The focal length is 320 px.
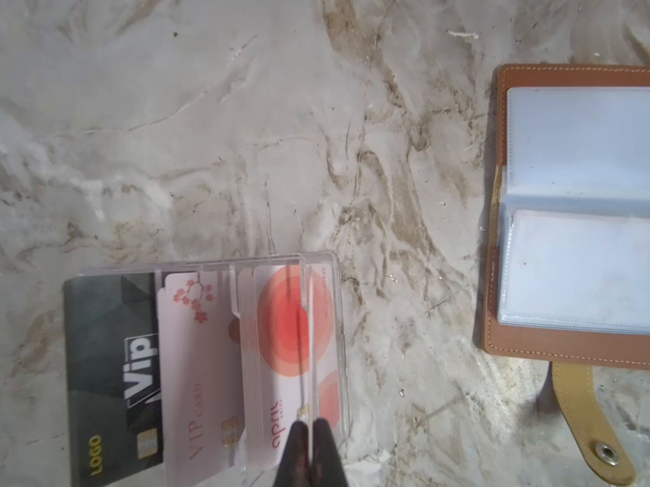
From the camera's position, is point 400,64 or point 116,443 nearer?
point 116,443

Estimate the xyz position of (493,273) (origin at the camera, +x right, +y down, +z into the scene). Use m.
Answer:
(0.096, 0.017, 0.188)

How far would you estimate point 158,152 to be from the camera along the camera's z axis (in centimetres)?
20.4

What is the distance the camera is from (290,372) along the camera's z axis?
0.518 feet

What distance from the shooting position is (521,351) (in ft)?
0.607

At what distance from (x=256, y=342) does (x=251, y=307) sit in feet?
0.050

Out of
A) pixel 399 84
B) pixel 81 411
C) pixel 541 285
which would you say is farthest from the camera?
pixel 399 84

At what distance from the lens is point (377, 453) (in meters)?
0.188

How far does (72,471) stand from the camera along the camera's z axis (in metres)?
0.125

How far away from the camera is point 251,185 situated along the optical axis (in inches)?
7.92

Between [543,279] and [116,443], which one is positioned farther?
[543,279]

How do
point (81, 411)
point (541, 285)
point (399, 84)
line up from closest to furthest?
point (81, 411)
point (541, 285)
point (399, 84)

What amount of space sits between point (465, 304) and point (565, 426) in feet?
0.280

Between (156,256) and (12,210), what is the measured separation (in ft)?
0.343

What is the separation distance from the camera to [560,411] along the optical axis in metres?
0.187

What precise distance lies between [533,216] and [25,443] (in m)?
0.339

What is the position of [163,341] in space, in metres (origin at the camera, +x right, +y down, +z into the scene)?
(-0.072, 0.041, 0.138)

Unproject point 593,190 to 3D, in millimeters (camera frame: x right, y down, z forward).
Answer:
(146, -27, 185)

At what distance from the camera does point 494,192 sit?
19.3 centimetres

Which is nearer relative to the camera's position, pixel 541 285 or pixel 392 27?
pixel 541 285

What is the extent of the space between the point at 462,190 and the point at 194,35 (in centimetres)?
19.2

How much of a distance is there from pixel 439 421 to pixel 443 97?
181 millimetres

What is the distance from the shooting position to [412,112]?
20.1 centimetres
